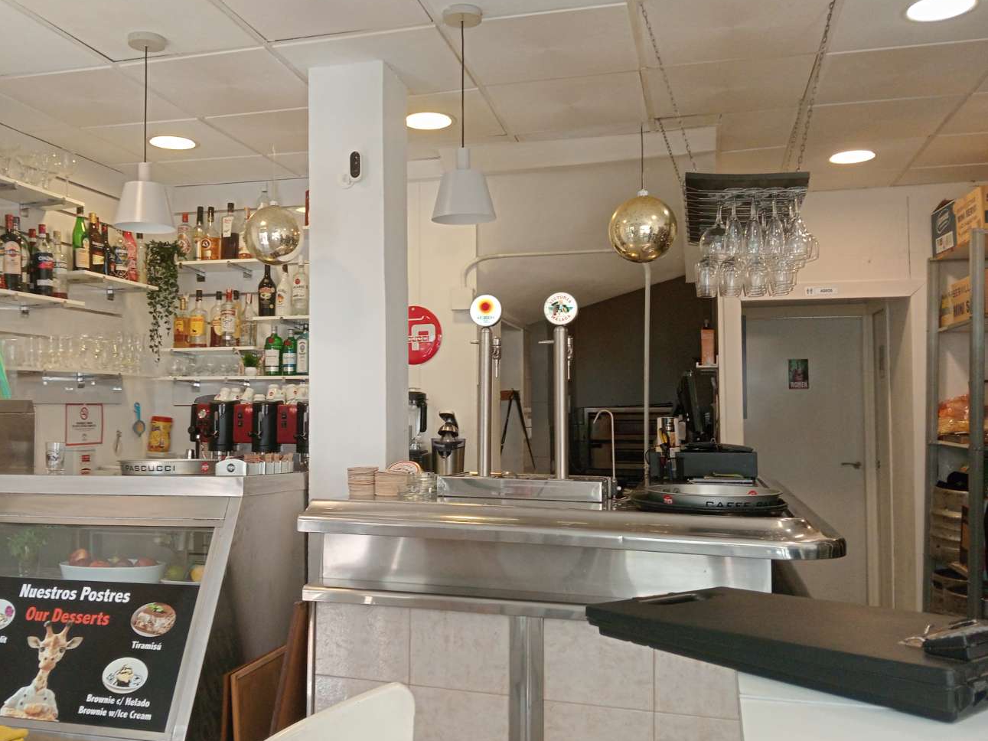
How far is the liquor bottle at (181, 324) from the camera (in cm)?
496.4
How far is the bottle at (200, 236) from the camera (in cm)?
496.2
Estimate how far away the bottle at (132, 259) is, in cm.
464.7
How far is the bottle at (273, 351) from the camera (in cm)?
477.5
